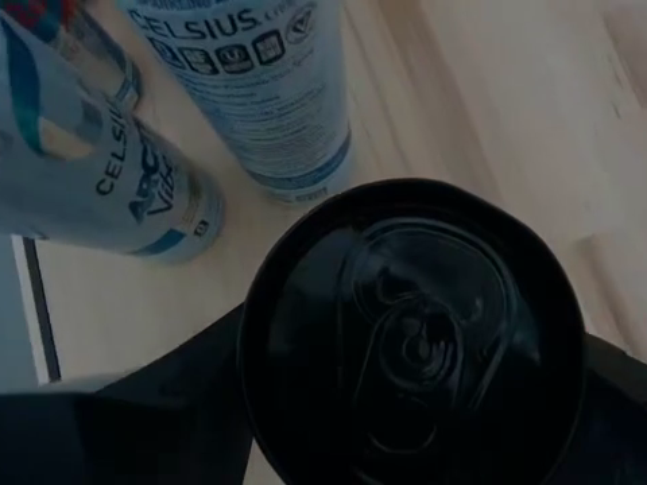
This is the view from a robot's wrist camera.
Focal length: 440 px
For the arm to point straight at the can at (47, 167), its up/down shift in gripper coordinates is 3.6 cm up.
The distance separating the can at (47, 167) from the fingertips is 10.1 cm.
